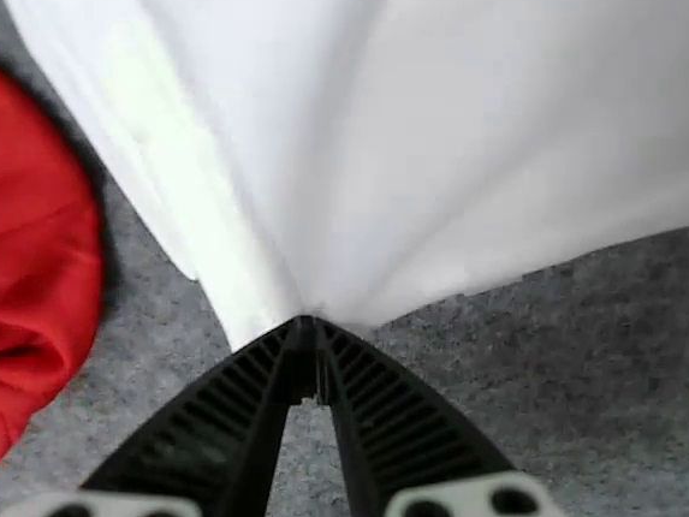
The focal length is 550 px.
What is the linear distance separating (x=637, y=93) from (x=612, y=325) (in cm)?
6.4

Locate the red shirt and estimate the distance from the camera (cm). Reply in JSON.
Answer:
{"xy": [18, 239], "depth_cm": 13.4}

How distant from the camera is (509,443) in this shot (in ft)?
0.583

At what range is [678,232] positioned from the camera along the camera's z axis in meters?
0.136

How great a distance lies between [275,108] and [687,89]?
8.9 centimetres

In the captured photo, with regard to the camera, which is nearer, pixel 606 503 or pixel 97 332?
pixel 97 332

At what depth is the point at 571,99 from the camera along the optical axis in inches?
4.69

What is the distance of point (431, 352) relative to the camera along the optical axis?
15.8 cm

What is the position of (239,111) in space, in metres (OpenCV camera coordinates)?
(-0.024, -0.033, 0.122)

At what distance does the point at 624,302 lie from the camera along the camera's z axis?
0.484 ft

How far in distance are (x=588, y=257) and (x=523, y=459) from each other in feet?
0.256

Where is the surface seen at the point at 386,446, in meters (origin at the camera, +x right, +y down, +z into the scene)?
(0.007, 0.030, 0.088)

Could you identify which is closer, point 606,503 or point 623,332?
point 623,332

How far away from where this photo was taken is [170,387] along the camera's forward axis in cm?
17.0

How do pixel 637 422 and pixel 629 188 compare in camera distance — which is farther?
pixel 637 422

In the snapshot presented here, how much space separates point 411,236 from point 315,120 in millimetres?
37

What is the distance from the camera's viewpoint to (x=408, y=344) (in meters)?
0.156

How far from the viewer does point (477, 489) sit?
0.077m
